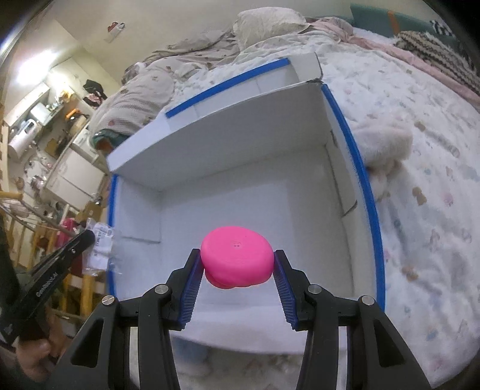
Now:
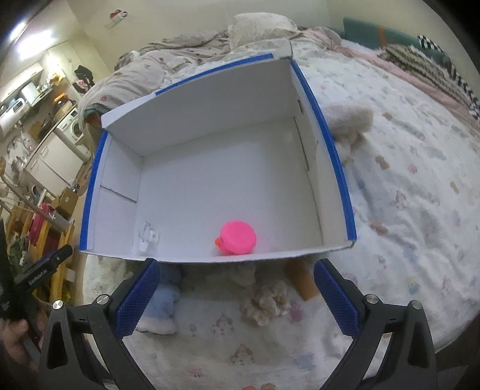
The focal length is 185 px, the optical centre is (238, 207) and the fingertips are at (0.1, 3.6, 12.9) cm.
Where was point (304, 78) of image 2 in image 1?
[337, 106]
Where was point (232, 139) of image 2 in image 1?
[257, 174]
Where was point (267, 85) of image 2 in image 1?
[295, 113]
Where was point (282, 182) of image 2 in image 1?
[314, 230]
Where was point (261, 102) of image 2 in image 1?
[288, 132]
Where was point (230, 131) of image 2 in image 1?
[255, 163]
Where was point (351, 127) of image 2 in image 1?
[389, 158]
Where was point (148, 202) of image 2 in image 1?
[173, 242]
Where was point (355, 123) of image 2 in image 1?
[393, 154]
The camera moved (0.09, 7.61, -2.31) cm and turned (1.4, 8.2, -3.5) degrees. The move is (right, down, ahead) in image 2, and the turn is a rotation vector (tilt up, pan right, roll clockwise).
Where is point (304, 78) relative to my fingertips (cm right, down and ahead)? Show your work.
In image 1: (337, 106)
Lens distortion: too large to triangulate
Estimated depth ≈ 15.8 cm
Right of the camera ≈ 7.2 cm
Down from the camera ≈ -14.3 cm
From the fingertips = (right, down, depth) - fingertips = (7.2, -14.3, 15.8) - (0.1, 3.6, 12.9) = (7.1, -17.9, 2.9) cm
Between the fingers? no
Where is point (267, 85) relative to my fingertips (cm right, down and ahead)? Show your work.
In image 1: (295, 113)
Lens distortion: too large to triangulate
Estimated depth ≈ 21.9 cm
Right of the camera ≈ 4.1 cm
Down from the camera ≈ -17.5 cm
From the fingertips = (right, down, depth) - fingertips = (4.1, -17.5, 21.9) - (0.1, 3.6, 12.9) = (4.0, -21.1, 9.0) cm
Between the fingers? no
